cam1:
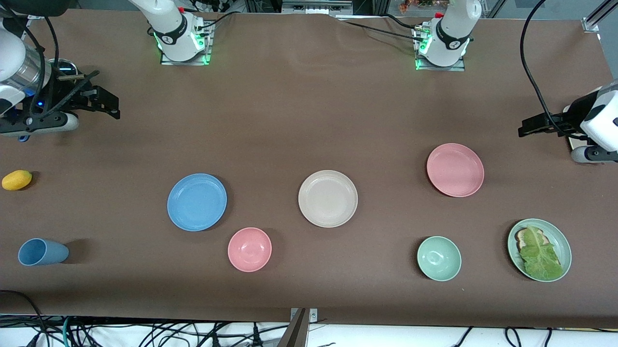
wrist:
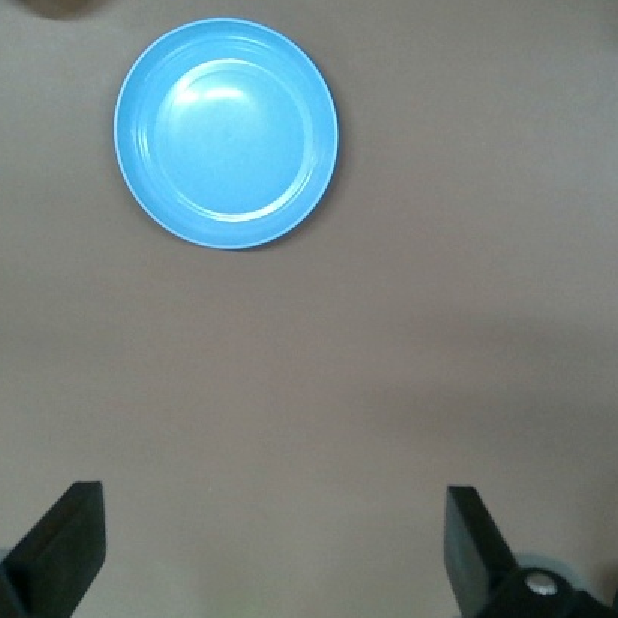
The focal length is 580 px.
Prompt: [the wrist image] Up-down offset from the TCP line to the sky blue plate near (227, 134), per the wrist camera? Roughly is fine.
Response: 16 cm up

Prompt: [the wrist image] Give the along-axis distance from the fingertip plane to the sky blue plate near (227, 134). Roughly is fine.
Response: 39 cm

